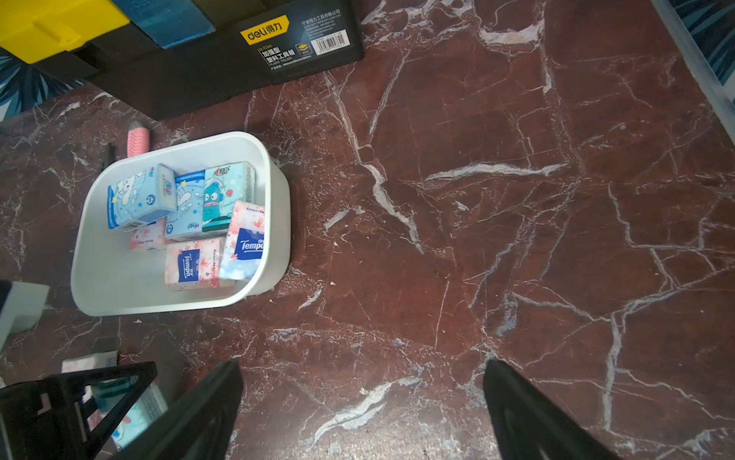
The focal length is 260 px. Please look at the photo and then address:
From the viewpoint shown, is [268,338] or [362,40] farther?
[362,40]

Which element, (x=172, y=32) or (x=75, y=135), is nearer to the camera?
(x=172, y=32)

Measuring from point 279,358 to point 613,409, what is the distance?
29.5 centimetres

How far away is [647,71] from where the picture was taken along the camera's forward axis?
0.248 meters

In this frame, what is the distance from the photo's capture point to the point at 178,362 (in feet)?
0.996

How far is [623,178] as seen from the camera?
234 mm

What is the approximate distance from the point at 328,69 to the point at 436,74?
0.450ft

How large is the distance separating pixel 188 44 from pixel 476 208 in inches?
13.60

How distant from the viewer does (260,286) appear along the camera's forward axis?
9.65 inches

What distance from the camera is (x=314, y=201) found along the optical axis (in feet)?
1.001

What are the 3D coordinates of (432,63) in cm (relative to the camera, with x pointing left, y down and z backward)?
(-8.4, -18.0, -30.6)

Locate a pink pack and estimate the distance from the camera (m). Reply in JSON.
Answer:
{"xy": [192, 265], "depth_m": 0.287}

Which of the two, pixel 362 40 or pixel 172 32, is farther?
pixel 362 40

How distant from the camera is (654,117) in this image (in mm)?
239

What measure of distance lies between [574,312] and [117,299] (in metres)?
0.475

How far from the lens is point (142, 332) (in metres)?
0.325

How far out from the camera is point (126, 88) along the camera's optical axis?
0.324 m

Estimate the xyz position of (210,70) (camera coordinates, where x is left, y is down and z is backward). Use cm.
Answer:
(18.5, -17.8, -31.5)
